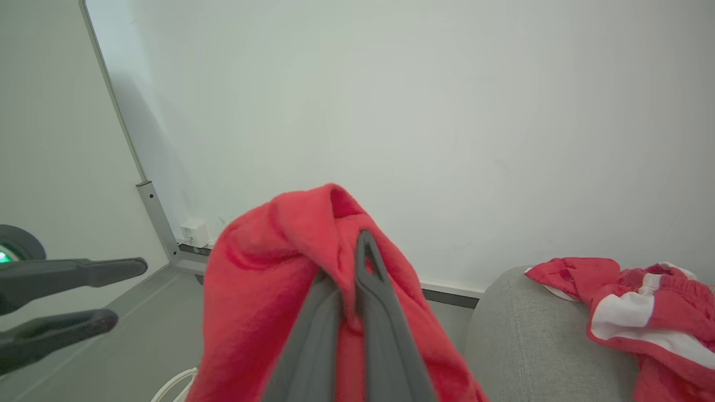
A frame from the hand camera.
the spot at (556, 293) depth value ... 14.7 in
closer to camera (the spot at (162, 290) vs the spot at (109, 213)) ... the spot at (109, 213)
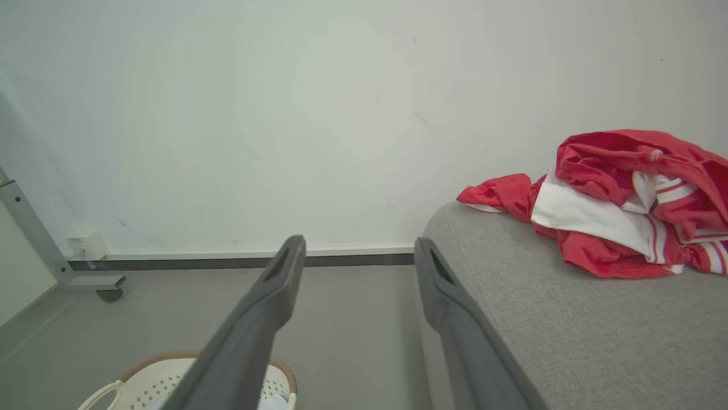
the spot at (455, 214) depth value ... 18.1 in
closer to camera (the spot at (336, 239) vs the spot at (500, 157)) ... the spot at (500, 157)
